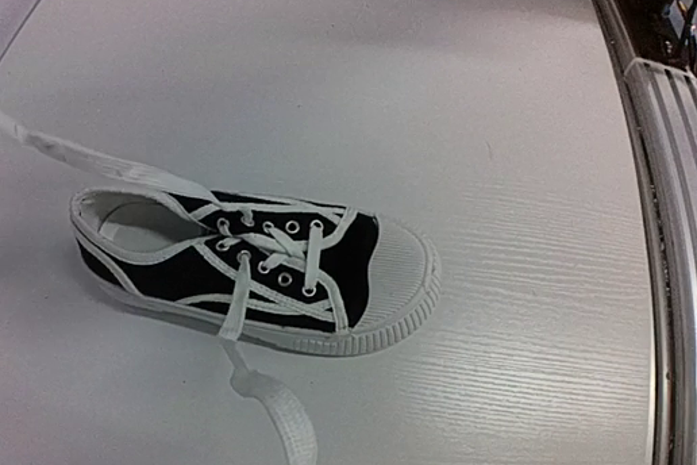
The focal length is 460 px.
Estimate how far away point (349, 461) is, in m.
0.283
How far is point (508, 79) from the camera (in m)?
0.374
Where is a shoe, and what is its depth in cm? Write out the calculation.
Pixel: (326, 279)
Edge pixels: (242, 333), (262, 197)
Size in pixels = sqrt((262 - 242)**2 + (333 - 197)**2) = 137 px
Physical size ~ 8.6 cm
Depth = focal length * physical size / size in pixels = 460 * 8.6 / 137 = 28.9 cm
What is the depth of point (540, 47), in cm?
38.7
